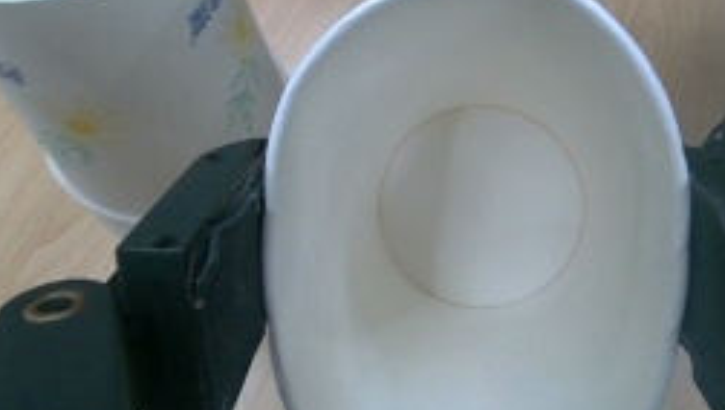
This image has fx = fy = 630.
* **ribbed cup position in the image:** not in view
* **distance camera to the cup at (478, 267) (centimetres):** 11
* **the spot at (327, 281) depth (from camera) (centimetres):** 10
